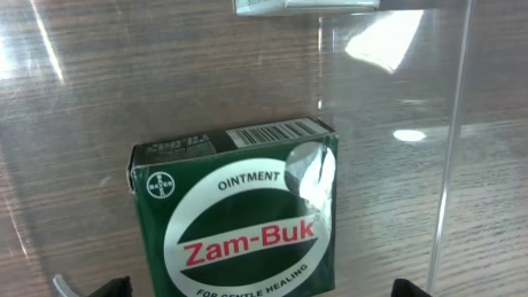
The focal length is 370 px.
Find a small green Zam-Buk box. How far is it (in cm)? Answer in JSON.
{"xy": [233, 186], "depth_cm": 11.1}
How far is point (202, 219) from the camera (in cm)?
11.1
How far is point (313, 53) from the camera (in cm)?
13.5
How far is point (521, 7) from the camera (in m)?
0.150
